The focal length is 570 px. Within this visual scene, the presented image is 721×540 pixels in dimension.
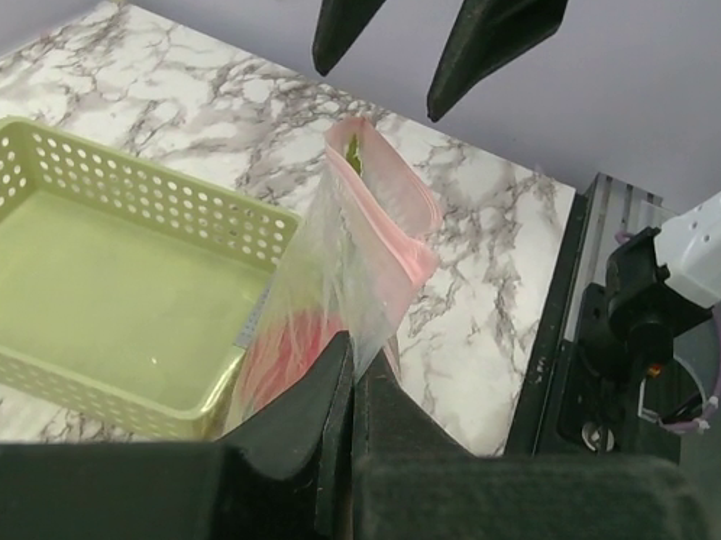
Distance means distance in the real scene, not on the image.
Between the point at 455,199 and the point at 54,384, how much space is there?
46.5cm

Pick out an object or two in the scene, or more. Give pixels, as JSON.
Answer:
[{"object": "stiffer zip strip", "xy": [382, 226]}]

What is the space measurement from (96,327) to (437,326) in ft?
1.012

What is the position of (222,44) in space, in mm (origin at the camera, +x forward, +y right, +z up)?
(809, -194, 318)

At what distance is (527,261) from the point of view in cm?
63.7

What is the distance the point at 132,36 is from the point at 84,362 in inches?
20.17

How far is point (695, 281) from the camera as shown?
0.420m

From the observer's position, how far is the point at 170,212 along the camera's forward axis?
1.775ft

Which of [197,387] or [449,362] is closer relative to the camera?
[197,387]

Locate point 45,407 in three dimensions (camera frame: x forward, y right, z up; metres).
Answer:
(0.438, -0.242, -0.106)

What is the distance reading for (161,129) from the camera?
0.670 metres

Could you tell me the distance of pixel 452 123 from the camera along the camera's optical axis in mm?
788

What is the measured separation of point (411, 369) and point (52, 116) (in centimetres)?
49.6

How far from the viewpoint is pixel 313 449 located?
0.076 m

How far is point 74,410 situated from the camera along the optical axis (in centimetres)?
43.5

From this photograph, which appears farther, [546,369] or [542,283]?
[542,283]

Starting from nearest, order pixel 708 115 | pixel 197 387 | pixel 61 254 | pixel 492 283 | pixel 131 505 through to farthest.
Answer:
pixel 131 505, pixel 197 387, pixel 61 254, pixel 492 283, pixel 708 115

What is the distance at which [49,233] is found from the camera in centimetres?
54.0
